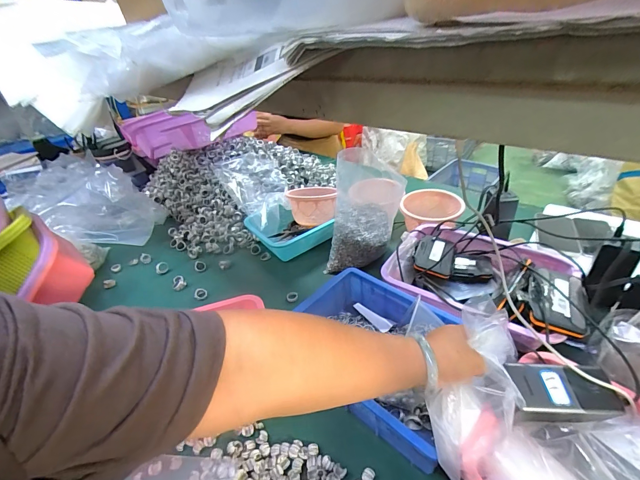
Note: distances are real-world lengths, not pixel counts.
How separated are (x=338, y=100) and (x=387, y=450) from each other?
0.450m

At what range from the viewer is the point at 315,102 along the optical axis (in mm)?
251

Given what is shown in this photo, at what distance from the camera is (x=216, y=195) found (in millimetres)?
986

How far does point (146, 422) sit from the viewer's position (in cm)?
19.3

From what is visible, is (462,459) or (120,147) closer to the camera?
(462,459)

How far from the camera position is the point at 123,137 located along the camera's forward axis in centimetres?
134.6

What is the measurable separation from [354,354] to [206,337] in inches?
5.07

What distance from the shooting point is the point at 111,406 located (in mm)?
176

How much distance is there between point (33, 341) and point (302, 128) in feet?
4.163

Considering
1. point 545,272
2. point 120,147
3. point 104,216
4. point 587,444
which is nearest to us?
point 587,444

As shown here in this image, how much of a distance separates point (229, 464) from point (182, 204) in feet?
2.551

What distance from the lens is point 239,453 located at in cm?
44.8

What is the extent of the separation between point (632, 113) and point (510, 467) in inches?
14.96

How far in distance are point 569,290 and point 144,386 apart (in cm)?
58.0

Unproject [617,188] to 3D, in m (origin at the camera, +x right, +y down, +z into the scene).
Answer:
(1.542, -0.266, 1.665)

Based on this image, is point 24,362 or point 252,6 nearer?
point 24,362

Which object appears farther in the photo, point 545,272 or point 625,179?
point 625,179

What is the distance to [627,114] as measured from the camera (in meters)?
0.134

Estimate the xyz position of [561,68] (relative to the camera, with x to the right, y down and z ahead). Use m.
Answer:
(0.103, -0.073, 0.137)

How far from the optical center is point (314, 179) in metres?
1.069

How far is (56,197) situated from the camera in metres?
1.028

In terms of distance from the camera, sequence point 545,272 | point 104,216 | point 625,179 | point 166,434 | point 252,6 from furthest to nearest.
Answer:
1. point 625,179
2. point 104,216
3. point 545,272
4. point 252,6
5. point 166,434

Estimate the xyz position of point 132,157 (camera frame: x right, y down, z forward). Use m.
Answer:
(-0.787, -0.349, 1.351)
